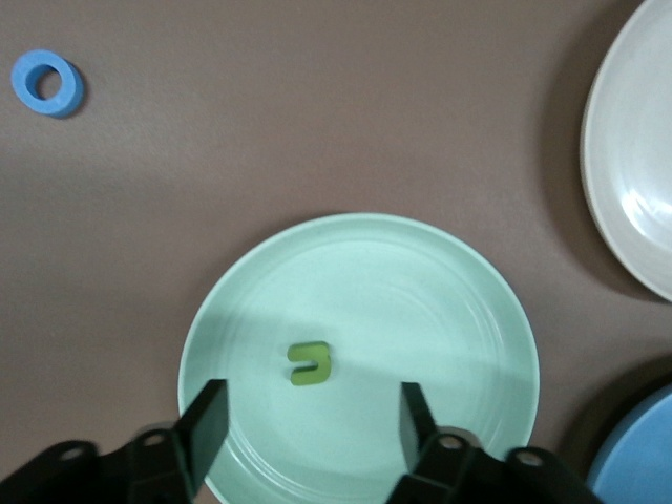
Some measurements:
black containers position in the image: Black containers not found
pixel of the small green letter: (323, 363)
